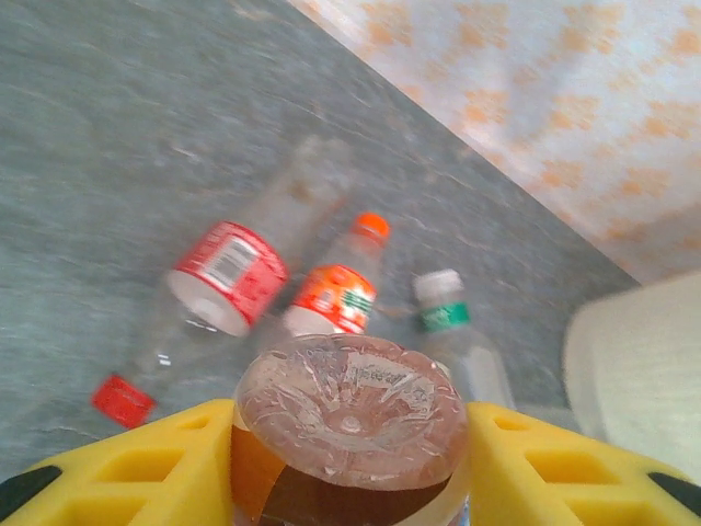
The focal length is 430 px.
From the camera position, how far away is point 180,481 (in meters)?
0.06

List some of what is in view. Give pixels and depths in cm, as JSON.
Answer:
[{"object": "brown bottle", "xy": [351, 411], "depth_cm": 9.0}]

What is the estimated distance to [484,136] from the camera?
1.719ft

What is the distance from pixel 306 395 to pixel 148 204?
0.26m

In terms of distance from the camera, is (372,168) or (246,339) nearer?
(246,339)

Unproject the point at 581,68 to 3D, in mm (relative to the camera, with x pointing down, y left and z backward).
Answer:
(-195, -236, -427)

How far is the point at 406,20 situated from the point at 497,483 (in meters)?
0.46

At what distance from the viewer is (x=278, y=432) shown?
0.261ft

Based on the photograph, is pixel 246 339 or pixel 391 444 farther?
pixel 246 339

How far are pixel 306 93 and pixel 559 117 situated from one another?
286mm

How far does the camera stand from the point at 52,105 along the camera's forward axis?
285 millimetres

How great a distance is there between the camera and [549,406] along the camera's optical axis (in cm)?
46.3

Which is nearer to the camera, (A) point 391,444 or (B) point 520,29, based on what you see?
(A) point 391,444

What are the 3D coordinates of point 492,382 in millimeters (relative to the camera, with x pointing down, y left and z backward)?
(95, -118, -344)

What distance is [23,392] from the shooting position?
0.24 meters

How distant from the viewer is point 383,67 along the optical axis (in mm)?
474

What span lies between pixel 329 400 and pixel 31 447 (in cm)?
22.9

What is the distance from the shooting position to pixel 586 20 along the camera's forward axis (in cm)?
38.8
